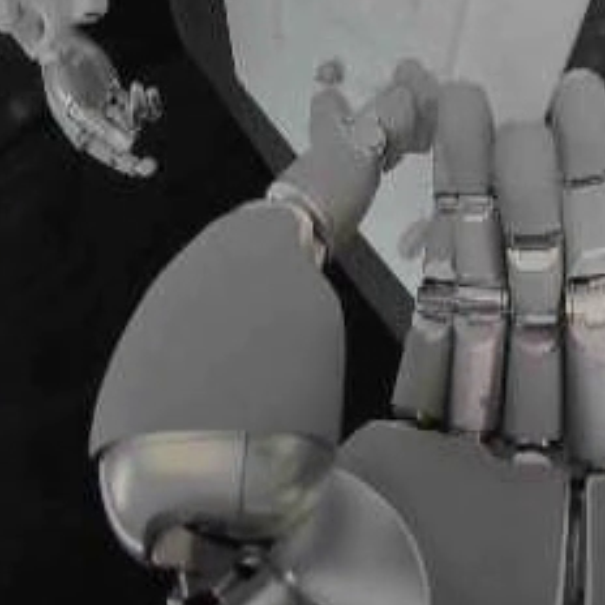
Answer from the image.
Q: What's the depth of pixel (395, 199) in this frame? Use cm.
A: 25.7 cm
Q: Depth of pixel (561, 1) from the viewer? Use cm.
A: 8.9 cm
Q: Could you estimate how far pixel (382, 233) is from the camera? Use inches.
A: 11.7 in
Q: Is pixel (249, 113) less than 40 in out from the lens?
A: yes
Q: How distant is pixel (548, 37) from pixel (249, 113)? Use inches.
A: 16.9 in
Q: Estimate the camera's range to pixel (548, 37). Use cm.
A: 10.2 cm
